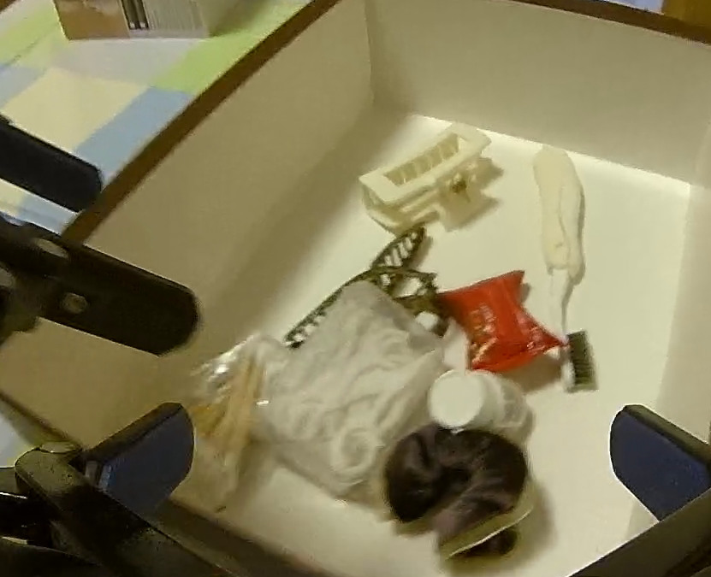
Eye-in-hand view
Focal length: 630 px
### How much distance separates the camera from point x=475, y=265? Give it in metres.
0.364 m

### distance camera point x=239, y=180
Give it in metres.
0.340 m

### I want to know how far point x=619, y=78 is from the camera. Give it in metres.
0.361 m

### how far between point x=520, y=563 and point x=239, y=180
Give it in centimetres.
23.8 cm

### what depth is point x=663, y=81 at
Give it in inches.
13.6 in

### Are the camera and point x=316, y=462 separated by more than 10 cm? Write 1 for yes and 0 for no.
1

